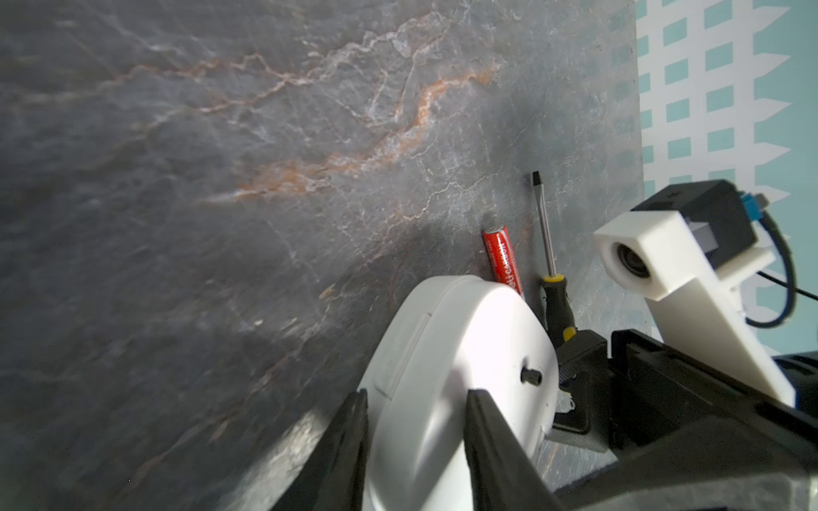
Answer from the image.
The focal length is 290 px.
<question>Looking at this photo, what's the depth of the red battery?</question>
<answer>6.4 inches.</answer>
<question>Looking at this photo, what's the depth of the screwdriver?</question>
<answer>8.2 inches.</answer>
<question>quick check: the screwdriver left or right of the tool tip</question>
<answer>Right.</answer>
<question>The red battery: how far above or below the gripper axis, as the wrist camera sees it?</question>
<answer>0.8 inches up.</answer>
